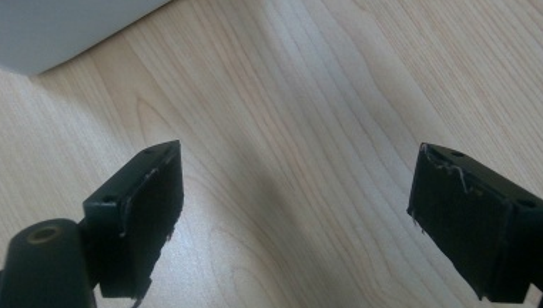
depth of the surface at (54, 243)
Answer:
5.9 centimetres
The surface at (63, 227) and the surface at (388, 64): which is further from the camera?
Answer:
The surface at (388, 64)
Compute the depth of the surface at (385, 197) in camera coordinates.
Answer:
15.9 centimetres
